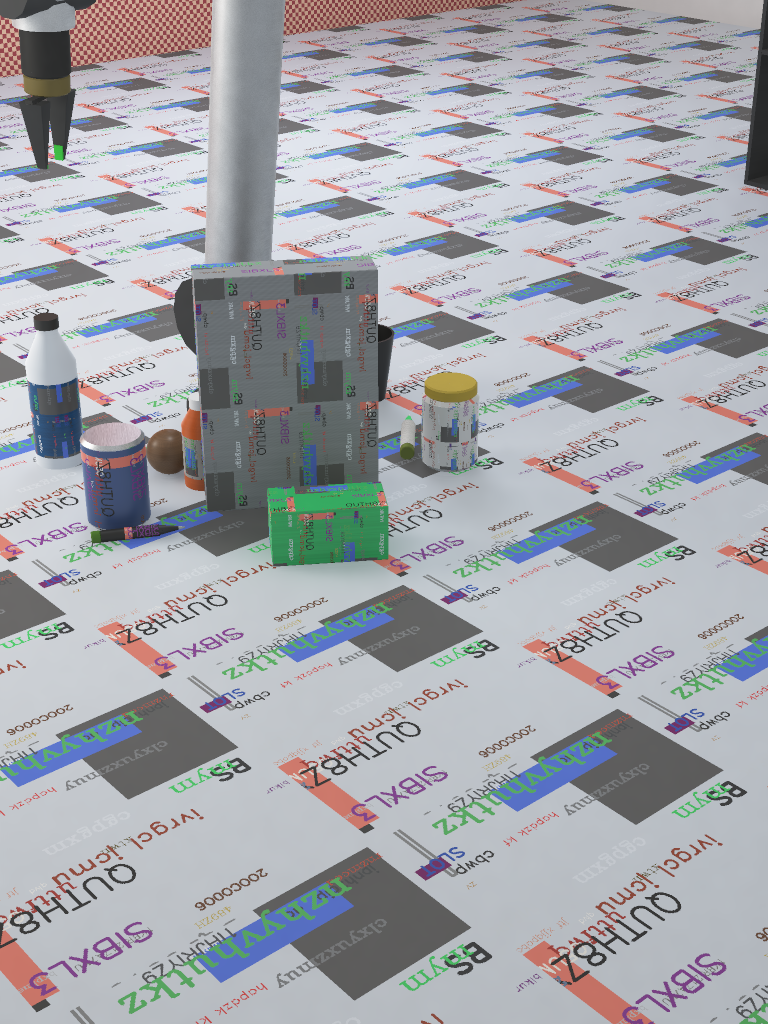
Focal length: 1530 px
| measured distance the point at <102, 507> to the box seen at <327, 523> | 0.27 m |
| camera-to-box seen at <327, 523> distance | 1.69 m |
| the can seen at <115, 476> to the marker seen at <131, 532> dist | 0.07 m |
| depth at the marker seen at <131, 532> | 1.76 m |
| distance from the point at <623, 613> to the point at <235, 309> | 0.55 m |
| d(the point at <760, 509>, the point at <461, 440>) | 0.37 m |
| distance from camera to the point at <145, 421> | 2.06 m |
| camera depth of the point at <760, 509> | 1.83 m |
